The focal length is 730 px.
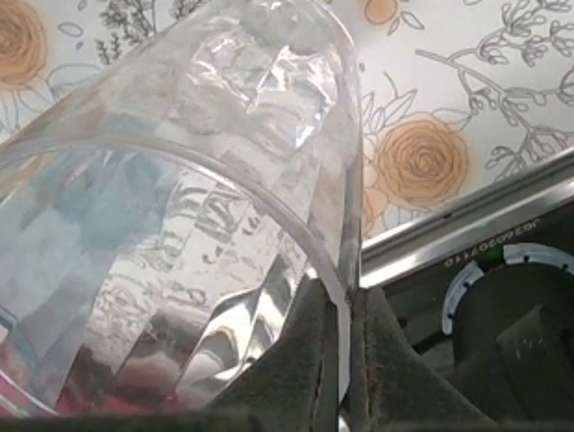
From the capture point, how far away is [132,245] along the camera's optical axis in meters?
0.192

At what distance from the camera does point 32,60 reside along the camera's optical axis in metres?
0.312

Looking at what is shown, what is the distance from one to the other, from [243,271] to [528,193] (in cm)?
15.4

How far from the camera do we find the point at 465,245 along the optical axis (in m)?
0.315

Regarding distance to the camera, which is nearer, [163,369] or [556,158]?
[163,369]

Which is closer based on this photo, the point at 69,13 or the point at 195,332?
the point at 195,332

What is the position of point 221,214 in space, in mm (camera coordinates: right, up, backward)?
(-17, 1, -200)

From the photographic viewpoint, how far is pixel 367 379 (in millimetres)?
93

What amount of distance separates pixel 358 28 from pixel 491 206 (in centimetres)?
9.4

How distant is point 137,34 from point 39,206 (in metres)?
0.149

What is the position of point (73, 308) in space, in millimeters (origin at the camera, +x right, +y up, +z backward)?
(-50, -22, -177)

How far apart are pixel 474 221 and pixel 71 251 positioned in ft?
0.607

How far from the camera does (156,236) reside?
0.640 ft

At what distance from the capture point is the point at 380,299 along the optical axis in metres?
0.131

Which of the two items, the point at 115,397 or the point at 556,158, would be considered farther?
the point at 556,158

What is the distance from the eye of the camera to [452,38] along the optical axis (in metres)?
0.279

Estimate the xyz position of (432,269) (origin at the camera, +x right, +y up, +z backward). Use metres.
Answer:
(0.065, -0.024, -0.319)

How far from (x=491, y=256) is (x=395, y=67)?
90 millimetres

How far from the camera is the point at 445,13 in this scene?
27.6cm

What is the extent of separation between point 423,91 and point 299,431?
232 mm

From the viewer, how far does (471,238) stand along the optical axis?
0.312m
